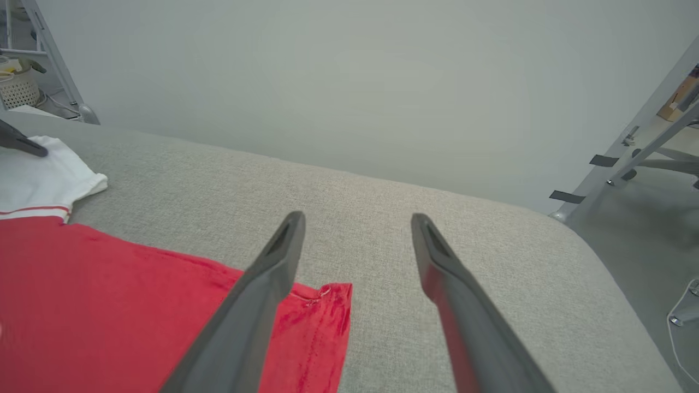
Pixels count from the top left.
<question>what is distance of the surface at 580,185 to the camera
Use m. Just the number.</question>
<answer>0.521</answer>
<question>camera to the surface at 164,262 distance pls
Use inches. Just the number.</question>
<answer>8.8</answer>
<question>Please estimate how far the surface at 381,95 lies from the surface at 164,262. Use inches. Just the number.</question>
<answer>16.6</answer>
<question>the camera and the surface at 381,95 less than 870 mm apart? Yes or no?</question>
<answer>Yes</answer>
